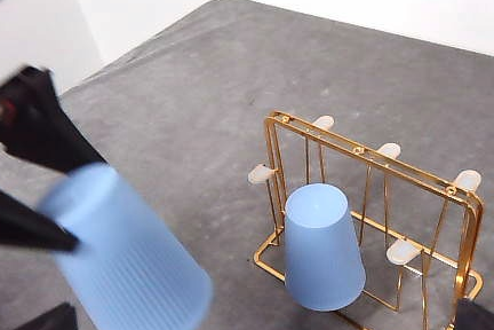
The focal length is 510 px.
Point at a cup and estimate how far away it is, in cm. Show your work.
Location: (140, 287)
Edges: (79, 297), (164, 224)
Apparent size = √((164 − 79)² + (297 − 224)²) = 112 px
Real size ≈ 6.2 cm
Distance = focal length × real size ÷ apparent size = 510 × 6.2 ÷ 112 = 28.2 cm
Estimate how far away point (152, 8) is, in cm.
135.2
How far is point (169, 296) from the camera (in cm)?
29.4
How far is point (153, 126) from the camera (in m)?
0.836
